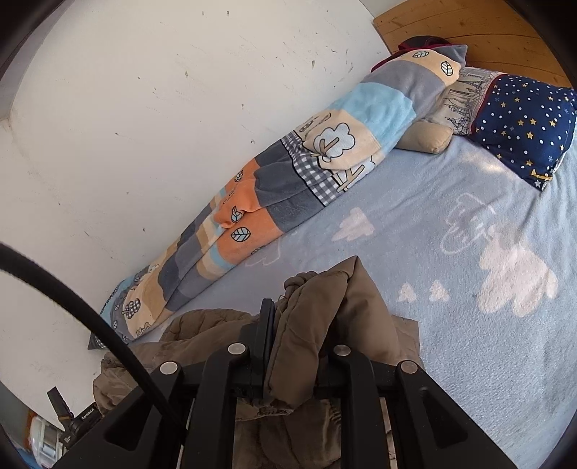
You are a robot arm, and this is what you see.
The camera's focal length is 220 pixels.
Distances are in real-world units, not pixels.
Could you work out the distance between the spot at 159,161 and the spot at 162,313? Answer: 67.0 cm
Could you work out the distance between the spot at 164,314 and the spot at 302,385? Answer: 77.9 cm
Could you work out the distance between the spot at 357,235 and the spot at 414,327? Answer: 23.7 cm
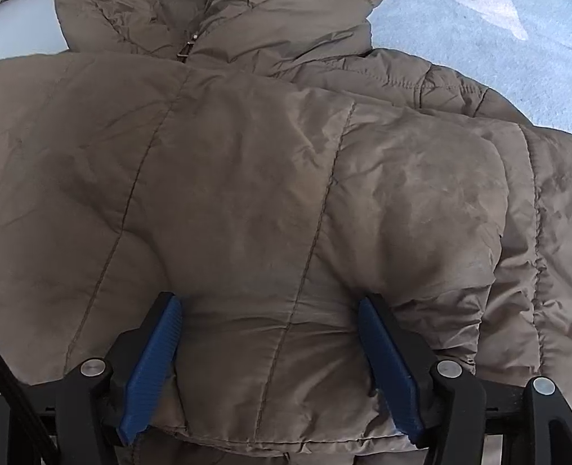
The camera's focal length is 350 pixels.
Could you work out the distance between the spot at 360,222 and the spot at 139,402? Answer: 8.5 cm
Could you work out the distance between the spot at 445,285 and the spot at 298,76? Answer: 14.2 cm
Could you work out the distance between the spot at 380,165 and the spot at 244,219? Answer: 5.1 cm
